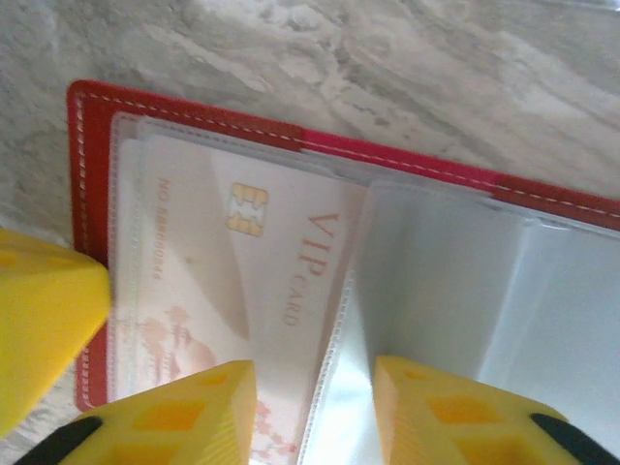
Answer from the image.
(1) depth of point (211, 33)
(A) 0.059 m
(B) 0.086 m
(C) 0.040 m
(D) 0.126 m
Solution: B
(2) depth of point (268, 137)
(A) 0.176 m
(B) 0.086 m
Solution: B
(3) depth of the pale card at (223, 262)
(A) 0.323 m
(B) 0.173 m
(C) 0.050 m
(D) 0.093 m
Solution: D
(4) depth of point (330, 173)
(A) 0.039 m
(B) 0.172 m
(C) 0.019 m
(D) 0.082 m
Solution: D
(5) depth of point (171, 80)
(A) 0.189 m
(B) 0.818 m
(C) 0.394 m
(D) 0.091 m
Solution: D
(6) depth of point (559, 325)
(A) 0.159 m
(B) 0.083 m
Solution: B
(7) Find the depth of point (66, 101).
(A) 0.054 m
(B) 0.178 m
(C) 0.098 m
Solution: C
